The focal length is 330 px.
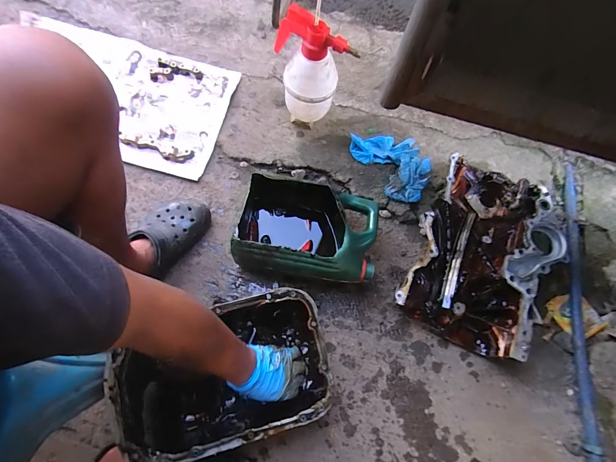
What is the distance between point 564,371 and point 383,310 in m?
0.37

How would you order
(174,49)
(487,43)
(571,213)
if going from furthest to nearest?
(174,49) → (571,213) → (487,43)

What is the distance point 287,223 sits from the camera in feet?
3.34

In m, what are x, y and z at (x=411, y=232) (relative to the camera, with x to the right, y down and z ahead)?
(0.240, 0.004, 0.759)

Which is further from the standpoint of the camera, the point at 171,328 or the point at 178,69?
the point at 178,69

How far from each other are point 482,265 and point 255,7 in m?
0.87

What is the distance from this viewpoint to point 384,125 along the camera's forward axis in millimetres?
823

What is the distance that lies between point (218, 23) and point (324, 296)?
2.508ft

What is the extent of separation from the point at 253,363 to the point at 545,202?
2.267 feet

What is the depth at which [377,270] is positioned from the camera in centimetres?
71.7

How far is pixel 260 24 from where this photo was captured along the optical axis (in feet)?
2.88

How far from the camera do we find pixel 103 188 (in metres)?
0.38

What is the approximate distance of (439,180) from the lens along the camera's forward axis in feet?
2.57

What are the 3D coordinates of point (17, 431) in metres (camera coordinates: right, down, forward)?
(-0.352, 0.243, 0.394)

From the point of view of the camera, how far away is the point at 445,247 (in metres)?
0.65

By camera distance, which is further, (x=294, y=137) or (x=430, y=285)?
(x=294, y=137)

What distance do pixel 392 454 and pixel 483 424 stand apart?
0.617ft

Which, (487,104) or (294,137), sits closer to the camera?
(487,104)

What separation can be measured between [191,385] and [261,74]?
2.402 ft

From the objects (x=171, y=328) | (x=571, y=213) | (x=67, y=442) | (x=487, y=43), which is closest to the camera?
(x=171, y=328)

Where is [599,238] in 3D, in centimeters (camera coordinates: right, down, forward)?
(67.5, 1.8, 75.4)

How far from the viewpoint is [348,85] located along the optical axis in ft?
2.77

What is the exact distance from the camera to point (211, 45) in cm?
85.1
